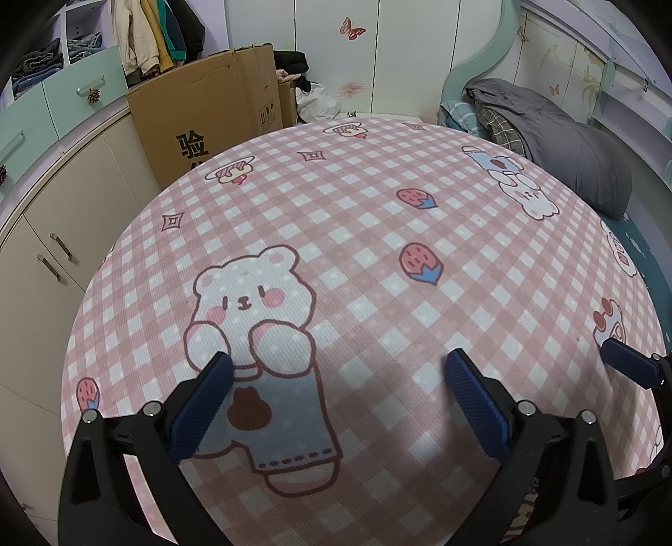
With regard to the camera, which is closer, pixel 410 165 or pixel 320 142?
pixel 410 165

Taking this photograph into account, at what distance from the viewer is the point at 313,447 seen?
0.297ft

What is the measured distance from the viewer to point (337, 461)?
8.7 centimetres

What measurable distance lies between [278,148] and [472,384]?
0.870ft

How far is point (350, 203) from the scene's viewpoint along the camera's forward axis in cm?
18.0

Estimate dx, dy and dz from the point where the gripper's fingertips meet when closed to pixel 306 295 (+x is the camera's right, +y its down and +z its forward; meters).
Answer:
(-0.016, -0.027, 0.005)

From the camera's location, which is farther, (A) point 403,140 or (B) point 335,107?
(B) point 335,107

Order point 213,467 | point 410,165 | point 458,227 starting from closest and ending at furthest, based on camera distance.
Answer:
1. point 213,467
2. point 458,227
3. point 410,165

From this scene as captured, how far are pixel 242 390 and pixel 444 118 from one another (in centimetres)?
146.0

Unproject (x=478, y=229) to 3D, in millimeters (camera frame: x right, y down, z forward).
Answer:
(102, -37, 166)

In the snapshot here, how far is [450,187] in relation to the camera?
7.75 inches

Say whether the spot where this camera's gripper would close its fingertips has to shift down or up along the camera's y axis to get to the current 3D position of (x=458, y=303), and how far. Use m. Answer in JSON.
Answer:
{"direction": "up", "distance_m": 0.022}

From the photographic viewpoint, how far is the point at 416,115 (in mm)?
1158

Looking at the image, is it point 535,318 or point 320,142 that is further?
point 320,142

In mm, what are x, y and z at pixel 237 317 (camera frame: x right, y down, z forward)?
(-53, 19, 127)

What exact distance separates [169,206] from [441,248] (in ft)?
0.74

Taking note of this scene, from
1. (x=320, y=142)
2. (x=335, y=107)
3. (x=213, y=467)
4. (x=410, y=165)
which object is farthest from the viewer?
(x=335, y=107)

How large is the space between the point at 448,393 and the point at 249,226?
0.16m

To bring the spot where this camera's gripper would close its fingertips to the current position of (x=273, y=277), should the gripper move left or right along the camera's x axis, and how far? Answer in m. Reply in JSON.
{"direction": "left", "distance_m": 0.036}

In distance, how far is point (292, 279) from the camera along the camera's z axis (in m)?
0.14

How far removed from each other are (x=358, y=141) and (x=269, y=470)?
0.932ft

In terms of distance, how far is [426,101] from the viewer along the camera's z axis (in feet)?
3.56

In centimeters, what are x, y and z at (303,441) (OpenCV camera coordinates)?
(-1.5, 6.7, 9.2)

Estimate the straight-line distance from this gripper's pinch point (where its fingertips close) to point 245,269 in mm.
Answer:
71

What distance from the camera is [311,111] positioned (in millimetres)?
988

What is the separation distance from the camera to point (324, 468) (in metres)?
0.09

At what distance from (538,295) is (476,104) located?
4.114 feet
